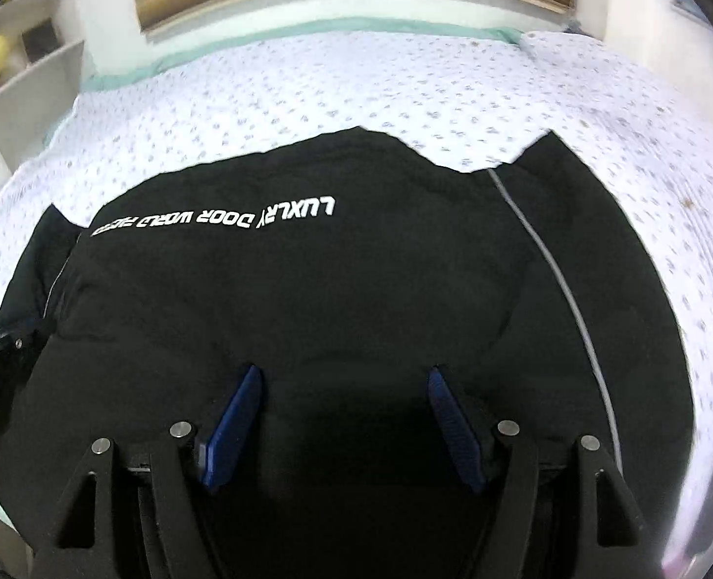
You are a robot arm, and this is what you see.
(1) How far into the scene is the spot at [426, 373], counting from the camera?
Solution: 10.5 cm.
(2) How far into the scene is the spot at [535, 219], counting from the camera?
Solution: 14.0 cm.
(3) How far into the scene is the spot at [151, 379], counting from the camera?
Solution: 9.9 cm.
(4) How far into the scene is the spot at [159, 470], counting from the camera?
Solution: 4.9 cm.
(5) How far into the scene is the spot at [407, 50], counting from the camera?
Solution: 52.1 cm.
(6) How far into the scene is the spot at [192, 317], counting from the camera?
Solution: 11.7 cm.
